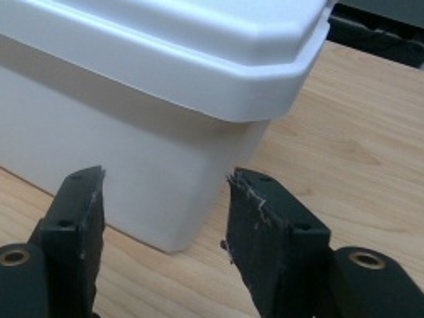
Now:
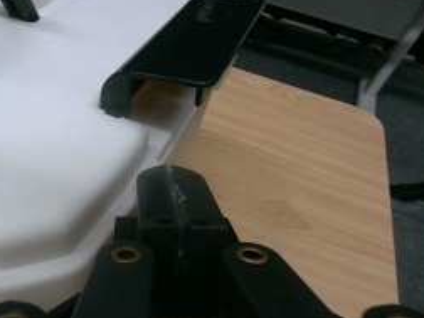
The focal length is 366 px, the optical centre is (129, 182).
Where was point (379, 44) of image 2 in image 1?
[420, 40]
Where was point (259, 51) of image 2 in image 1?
hidden
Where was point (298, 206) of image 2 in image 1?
[368, 146]
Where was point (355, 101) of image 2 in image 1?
hidden
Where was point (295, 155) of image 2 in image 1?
[362, 106]
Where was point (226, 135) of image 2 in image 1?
hidden
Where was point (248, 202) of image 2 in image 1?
[321, 140]
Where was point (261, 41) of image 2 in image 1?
hidden
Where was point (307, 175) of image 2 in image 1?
[374, 123]
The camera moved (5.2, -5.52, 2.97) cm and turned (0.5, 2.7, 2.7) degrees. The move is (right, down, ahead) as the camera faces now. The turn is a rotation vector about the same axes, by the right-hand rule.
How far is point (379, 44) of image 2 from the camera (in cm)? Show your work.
Match in image 1: (420, 40)
Lens distortion: small
Corrected for the turn = (420, 40) rotated by (-0.5, -2.7, -2.7) degrees = (385, 36)
Disparity in y = 36 - 44 = -8 px, too small to triangulate
Depth ≈ 170.7 cm
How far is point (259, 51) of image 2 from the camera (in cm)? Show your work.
Match in image 1: hidden, so can't triangulate
Depth ≈ 164.4 cm
